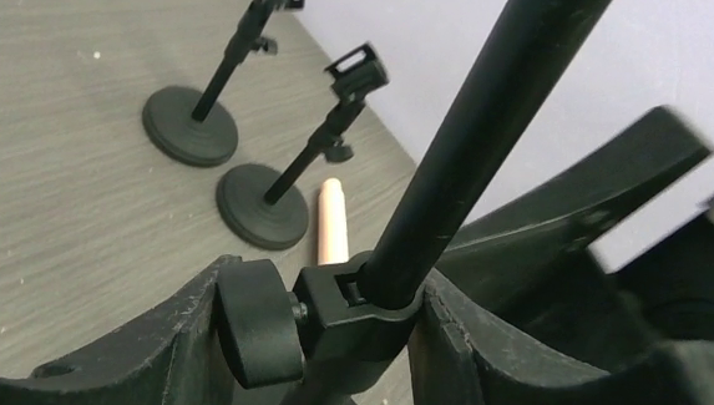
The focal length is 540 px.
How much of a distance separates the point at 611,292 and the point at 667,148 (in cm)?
5.1

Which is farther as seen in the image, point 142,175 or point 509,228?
point 142,175

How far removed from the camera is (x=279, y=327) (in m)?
0.106

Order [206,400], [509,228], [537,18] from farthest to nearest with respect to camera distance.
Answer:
[509,228], [206,400], [537,18]

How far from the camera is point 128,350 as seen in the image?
8.0cm

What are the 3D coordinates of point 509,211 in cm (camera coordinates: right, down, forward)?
(4.9, 0.3, 17.8)

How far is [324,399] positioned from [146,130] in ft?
1.663

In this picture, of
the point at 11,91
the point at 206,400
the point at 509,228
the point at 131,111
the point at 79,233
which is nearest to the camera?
the point at 206,400

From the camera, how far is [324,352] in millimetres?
112

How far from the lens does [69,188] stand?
48.2 cm

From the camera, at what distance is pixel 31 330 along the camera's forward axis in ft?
1.304

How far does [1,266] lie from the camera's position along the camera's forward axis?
1.345ft

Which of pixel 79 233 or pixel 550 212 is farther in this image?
pixel 79 233

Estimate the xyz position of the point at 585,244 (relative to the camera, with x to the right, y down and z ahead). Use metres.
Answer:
(0.078, 0.015, 0.189)

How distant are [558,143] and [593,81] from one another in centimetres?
9.4

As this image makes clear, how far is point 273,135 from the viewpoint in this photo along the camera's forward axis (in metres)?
0.696

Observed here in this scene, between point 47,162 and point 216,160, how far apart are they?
171 millimetres

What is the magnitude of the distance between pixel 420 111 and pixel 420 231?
2.551ft

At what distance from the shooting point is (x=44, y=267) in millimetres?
430

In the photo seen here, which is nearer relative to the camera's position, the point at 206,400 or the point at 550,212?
the point at 206,400

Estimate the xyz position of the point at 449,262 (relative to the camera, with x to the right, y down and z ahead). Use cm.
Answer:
(2.9, 1.9, 17.0)

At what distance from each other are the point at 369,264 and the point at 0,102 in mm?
519

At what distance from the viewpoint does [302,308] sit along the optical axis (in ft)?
0.364
